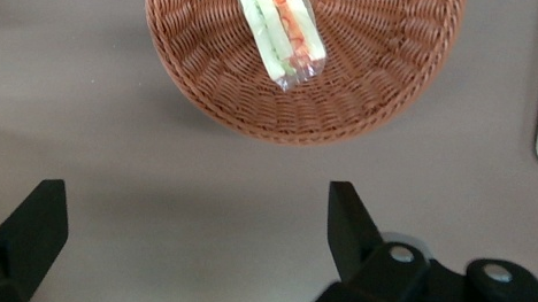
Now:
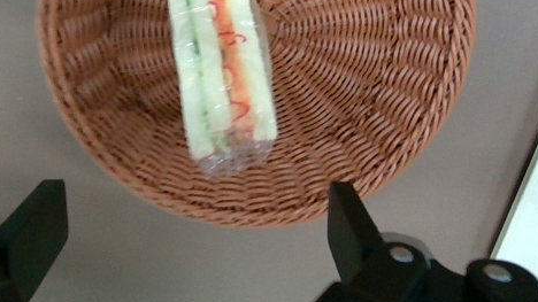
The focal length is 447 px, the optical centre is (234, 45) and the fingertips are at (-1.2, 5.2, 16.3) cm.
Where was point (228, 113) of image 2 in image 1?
[290, 46]
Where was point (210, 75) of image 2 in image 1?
[273, 25]
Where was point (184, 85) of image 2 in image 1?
[256, 36]
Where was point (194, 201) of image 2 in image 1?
[281, 130]
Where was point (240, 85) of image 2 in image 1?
[294, 26]
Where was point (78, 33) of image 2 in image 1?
[175, 23]
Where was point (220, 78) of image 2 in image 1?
[279, 26]
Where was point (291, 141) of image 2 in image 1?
[345, 76]
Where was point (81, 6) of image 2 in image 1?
[173, 4]
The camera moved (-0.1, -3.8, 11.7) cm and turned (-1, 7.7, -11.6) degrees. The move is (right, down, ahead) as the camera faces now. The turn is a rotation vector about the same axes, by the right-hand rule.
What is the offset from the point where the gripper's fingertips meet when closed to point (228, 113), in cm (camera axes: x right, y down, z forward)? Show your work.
In image 1: (290, 46)
Lens distortion: small
Corrected for the turn = (290, 46) rotated by (1, -7.7, 11.6) degrees = (229, 43)
Parallax in y = 43 − 113 = -70 px
Pixels from centre = 43 − 45 = -2 px
Depth = (focal length × move down − pixels from centre × move ahead) ÷ parallax = (447 × (-3.8) − (-2) × 11.7) ÷ (-70) = (-1698.6 − (-23.4)) ÷ (-70) = -1675.2 ÷ (-70) = 23.9 cm
Right of the camera = (x − centre x) × depth ÷ focal length = (228 − 234) × 23.9 ÷ 447 = -0.3 cm
Down from the camera = (y − centre y) × depth ÷ focal length = (113 − 45) × 23.9 ÷ 447 = 3.6 cm
From the fingertips = (right, down, depth) − fingertips = (-0.3, 3.6, 23.9) − (-1.2, 5.2, 16.3) = (0.9, -1.6, 7.6) cm
Between the fingers? no
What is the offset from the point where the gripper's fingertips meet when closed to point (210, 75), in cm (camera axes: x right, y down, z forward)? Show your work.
In image 1: (273, 25)
Lens distortion: small
Corrected for the turn = (273, 25) rotated by (1, -7.7, 11.6) degrees = (217, 19)
Parallax in y = 19 − 75 = -56 px
Pixels from centre = 19 − 45 = -26 px
Depth = (focal length × move down − pixels from centre × move ahead) ÷ parallax = (447 × (-3.8) − (-26) × 11.7) ÷ (-56) = (-1698.6 − (-304.2)) ÷ (-56) = -1394.4 ÷ (-56) = 24.9 cm
Right of the camera = (x − centre x) × depth ÷ focal length = (210 − 234) × 24.9 ÷ 447 = -1.3 cm
Down from the camera = (y − centre y) × depth ÷ focal length = (75 − 45) × 24.9 ÷ 447 = 1.7 cm
From the fingertips = (right, down, depth) − fingertips = (-1.3, 1.7, 24.9) − (-1.2, 5.2, 16.3) = (-0.1, -3.5, 8.6) cm
Between the fingers? no
